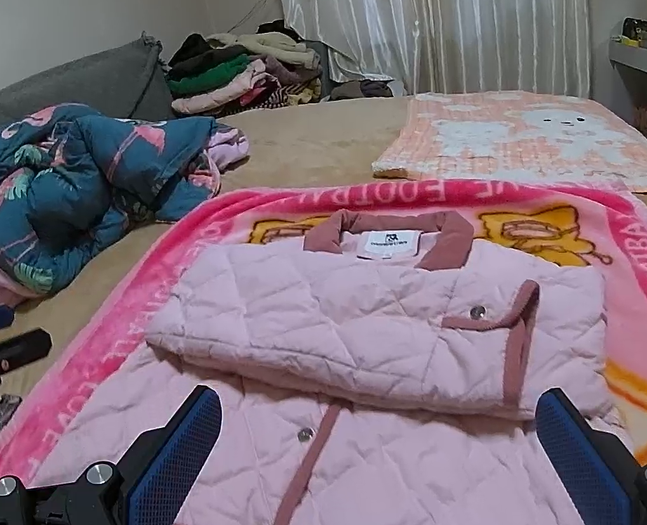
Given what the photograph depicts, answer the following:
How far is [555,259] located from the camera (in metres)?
0.47

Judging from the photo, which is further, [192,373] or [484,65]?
[484,65]

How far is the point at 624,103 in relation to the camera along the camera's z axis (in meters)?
2.04

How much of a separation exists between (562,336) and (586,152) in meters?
0.72

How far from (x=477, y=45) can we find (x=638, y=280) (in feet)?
8.00

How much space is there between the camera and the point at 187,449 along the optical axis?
0.303 ft

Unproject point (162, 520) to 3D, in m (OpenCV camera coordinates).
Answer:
(-0.041, 0.060, 0.072)

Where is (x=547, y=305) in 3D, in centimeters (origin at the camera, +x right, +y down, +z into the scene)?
(22.0, 4.1, 33.7)

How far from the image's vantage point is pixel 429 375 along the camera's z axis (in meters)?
0.30

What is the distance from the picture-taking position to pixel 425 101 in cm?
145.1

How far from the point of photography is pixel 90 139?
0.81 metres

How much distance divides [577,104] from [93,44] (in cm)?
244.3

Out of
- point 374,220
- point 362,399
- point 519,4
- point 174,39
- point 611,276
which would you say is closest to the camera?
point 362,399

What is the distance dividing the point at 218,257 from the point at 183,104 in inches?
74.44

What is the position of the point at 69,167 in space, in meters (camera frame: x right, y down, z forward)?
(-0.647, -0.242, 0.809)

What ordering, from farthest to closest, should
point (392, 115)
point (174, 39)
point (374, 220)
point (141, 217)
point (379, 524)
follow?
1. point (174, 39)
2. point (392, 115)
3. point (141, 217)
4. point (374, 220)
5. point (379, 524)

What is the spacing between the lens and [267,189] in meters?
0.87

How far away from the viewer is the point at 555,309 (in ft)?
1.08

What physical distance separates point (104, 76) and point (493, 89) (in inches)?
96.28

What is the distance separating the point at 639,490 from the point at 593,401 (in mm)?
263

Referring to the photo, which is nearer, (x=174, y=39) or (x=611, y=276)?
(x=611, y=276)

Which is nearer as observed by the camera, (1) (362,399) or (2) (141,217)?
(1) (362,399)

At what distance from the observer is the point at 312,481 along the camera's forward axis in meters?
0.28
